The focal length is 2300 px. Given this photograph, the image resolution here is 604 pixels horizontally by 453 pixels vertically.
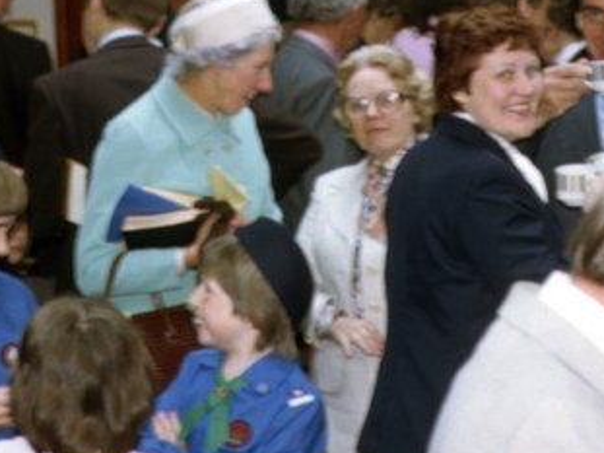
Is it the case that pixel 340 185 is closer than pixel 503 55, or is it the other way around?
pixel 503 55

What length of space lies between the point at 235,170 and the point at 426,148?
3.23 ft

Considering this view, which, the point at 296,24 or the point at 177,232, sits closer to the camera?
the point at 177,232

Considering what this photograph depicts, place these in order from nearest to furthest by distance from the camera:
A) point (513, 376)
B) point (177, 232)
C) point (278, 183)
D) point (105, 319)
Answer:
point (513, 376), point (105, 319), point (177, 232), point (278, 183)

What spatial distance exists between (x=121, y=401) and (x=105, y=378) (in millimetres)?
52

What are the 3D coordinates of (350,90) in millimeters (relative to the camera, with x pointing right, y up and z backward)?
(127, 357, -6034)

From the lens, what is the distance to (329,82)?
23.9 ft

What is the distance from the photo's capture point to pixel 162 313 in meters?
5.61

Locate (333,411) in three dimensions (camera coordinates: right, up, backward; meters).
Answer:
(0.08, -0.47, -5.93)

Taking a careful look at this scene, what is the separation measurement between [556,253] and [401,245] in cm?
36

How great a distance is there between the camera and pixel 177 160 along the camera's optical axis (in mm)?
5627

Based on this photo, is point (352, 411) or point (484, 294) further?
point (352, 411)

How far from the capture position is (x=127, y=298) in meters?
5.58

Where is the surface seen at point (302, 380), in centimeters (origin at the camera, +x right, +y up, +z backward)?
(0, -33, -489)

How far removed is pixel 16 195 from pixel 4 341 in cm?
30

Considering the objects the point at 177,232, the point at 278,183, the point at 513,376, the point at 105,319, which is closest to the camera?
the point at 513,376

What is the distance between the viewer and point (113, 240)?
18.3 feet

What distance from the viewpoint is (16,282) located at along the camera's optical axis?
15.9 ft

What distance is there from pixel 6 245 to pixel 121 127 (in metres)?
0.92

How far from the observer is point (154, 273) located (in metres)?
5.53

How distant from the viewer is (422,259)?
476 centimetres

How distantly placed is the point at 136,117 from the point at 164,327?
0.51 meters

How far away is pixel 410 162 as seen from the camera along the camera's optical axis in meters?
4.87
